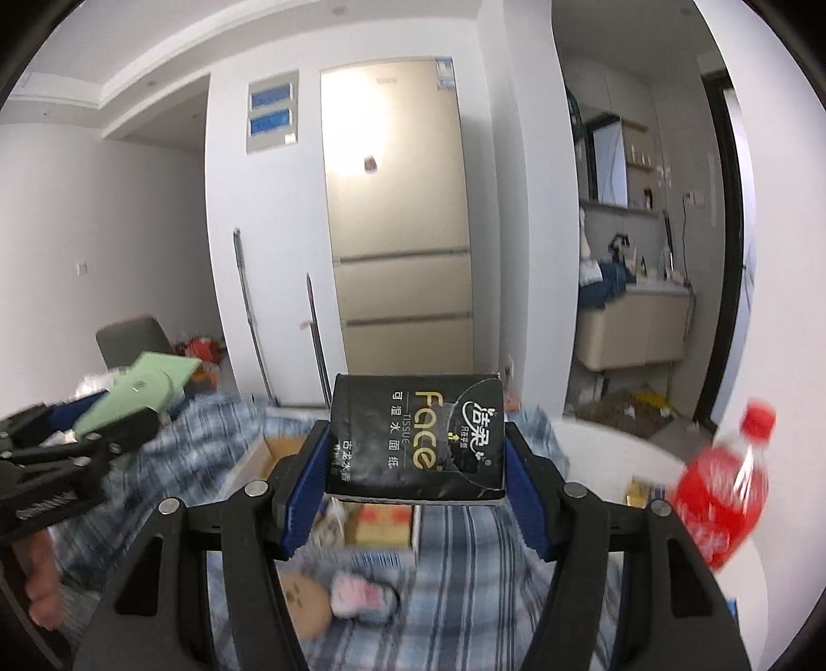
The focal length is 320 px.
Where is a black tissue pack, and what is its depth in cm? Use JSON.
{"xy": [411, 438], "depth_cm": 10.4}
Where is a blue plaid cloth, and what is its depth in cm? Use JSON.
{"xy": [474, 595], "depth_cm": 23.1}
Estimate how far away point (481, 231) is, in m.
1.618
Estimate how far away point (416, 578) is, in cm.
25.8
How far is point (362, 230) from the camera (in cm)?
111.3
